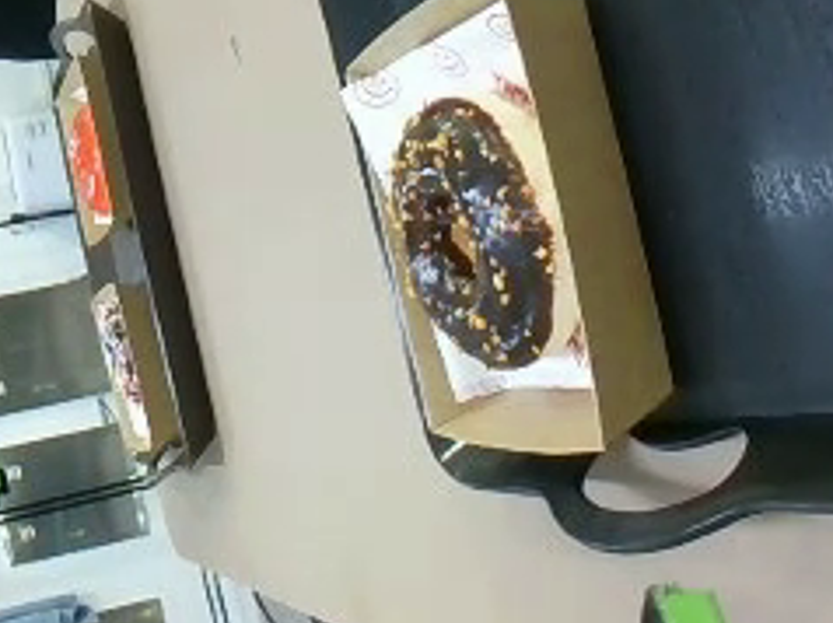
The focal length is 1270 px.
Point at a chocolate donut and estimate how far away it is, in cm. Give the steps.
Pixel: (467, 211)
Endpoints: (442, 99), (508, 364)
Size in pixels = sqrt((508 - 442)**2 + (364 - 99)**2) = 273 px
Actual size ~ 9.0 cm
Depth = focal length * actual size / size in pixels = 1270 * 9.0 / 273 = 41.9 cm
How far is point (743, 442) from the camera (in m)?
0.340
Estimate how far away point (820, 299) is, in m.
0.302
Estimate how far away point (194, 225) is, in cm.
91.2
